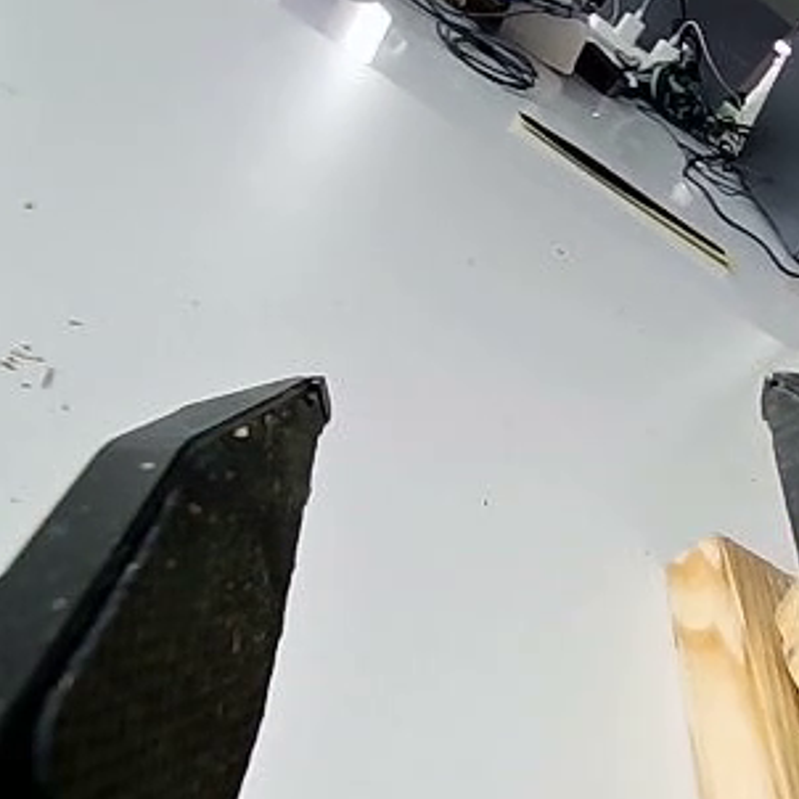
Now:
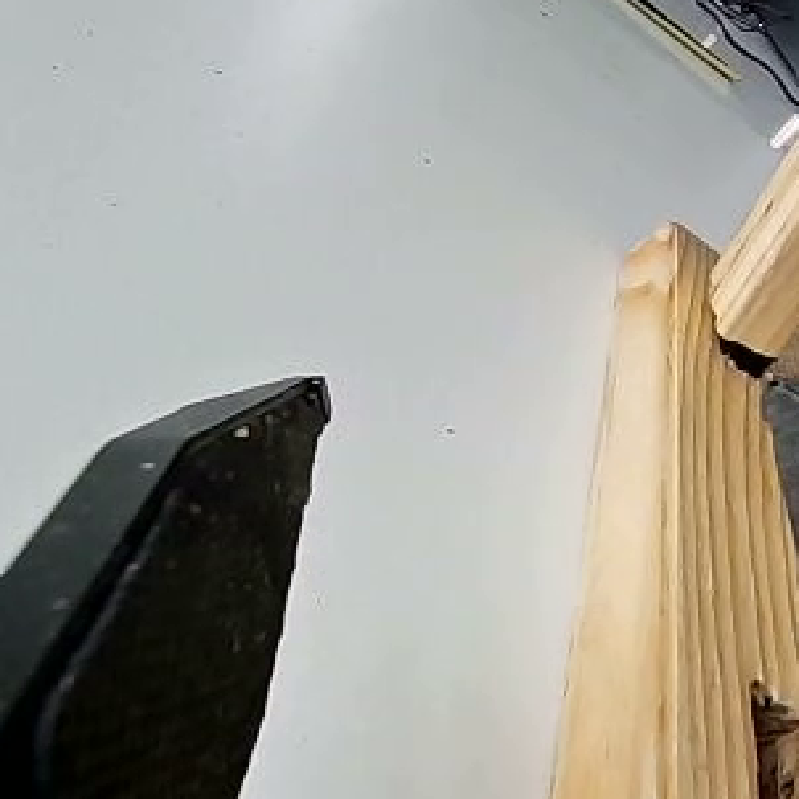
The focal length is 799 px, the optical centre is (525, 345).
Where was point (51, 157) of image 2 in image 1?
hidden
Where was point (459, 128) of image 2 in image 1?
[501, 438]
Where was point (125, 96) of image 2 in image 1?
hidden
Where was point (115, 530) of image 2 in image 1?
on the gripper
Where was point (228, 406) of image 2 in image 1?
on the gripper
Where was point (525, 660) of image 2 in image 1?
out of view
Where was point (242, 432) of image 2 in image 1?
on the gripper
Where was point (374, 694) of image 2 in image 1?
out of view
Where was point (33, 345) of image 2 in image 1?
out of view
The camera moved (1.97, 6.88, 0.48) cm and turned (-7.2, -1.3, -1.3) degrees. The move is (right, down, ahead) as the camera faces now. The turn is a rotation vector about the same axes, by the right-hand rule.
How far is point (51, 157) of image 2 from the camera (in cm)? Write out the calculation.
Match in image 1: hidden, so can't triangulate
Depth ≈ 14.9 cm
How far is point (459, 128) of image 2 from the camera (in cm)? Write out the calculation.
Match in image 1: (501, 438)
Lens distortion: small
Corrected for the turn = (501, 438) rotated by (7.2, 1.3, 1.3) degrees = (518, 337)
Disparity in y = 337 − 128 = 209 px
Pixels from centre = 337 − 345 = -8 px
Depth = (focal length × move down − pixels from centre × move ahead) ÷ disparity = (799 × 6.88 − (-8) × 0.48) ÷ 209 = (5497.12 − (-3.84)) ÷ 209 = 5500.96 ÷ 209 = 26.3 cm
